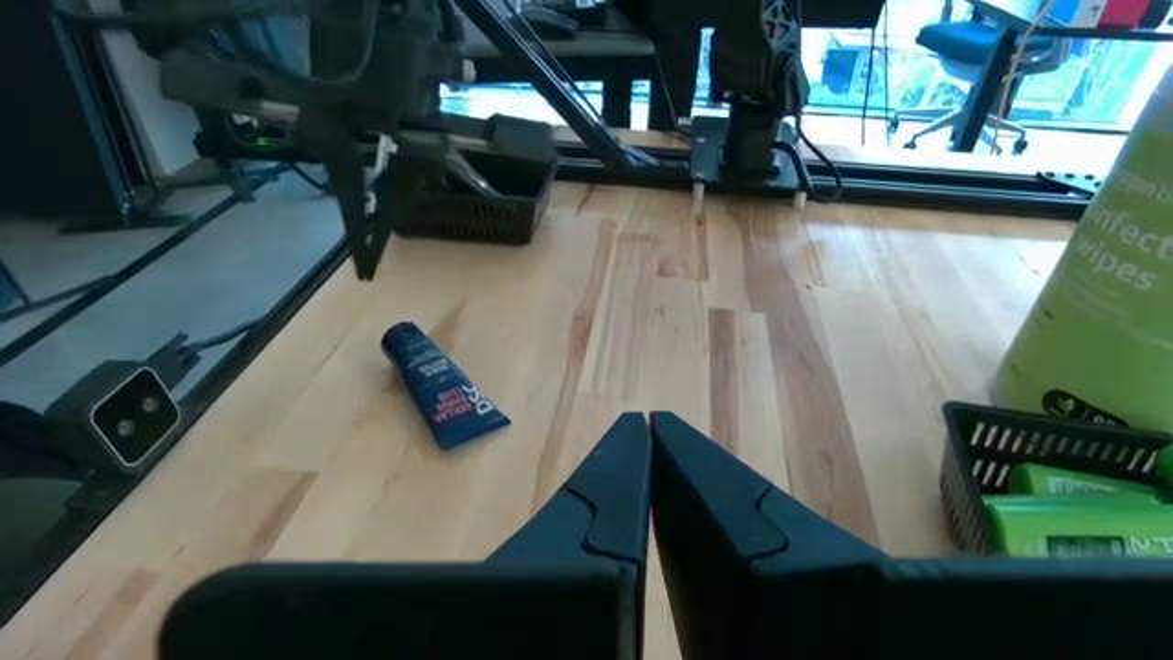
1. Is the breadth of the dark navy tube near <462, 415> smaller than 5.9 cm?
yes
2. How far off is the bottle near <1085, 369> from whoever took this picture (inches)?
It's roughly 12.5 in from the lens.
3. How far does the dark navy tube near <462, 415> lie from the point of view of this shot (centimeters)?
It's roughly 35.8 cm from the lens.
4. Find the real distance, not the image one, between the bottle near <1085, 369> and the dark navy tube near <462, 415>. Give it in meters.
0.347 m
